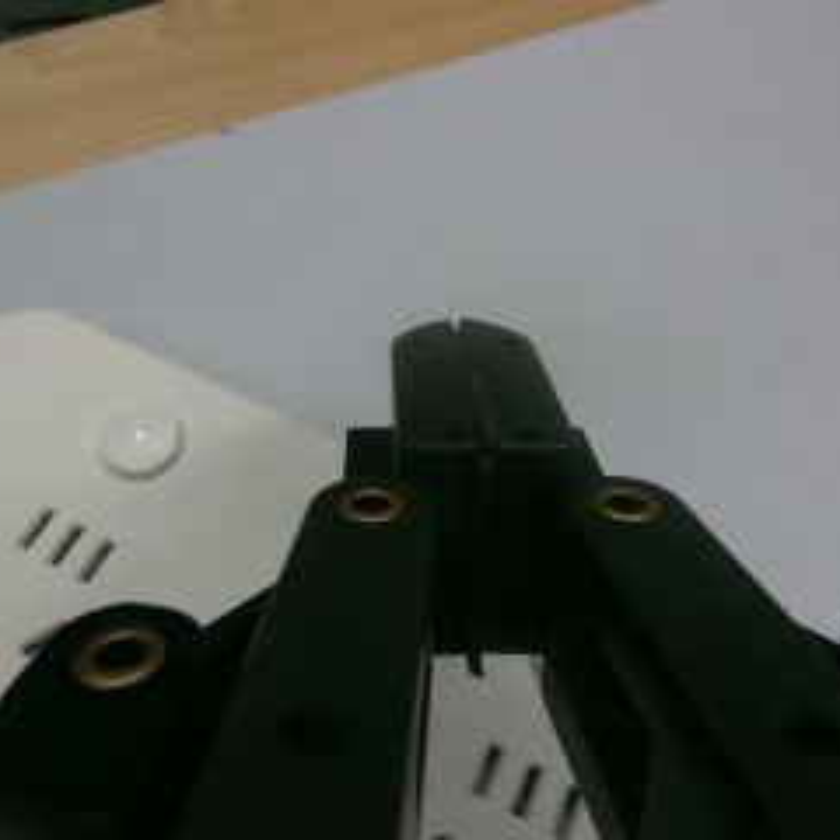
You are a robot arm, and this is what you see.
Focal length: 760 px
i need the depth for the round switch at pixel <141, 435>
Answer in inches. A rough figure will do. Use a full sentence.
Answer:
The round switch at pixel <141, 435> appears at a camera distance of 5 in.
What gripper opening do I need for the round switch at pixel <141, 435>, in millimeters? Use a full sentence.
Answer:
The real-world width of the round switch at pixel <141, 435> is close to 15 mm.
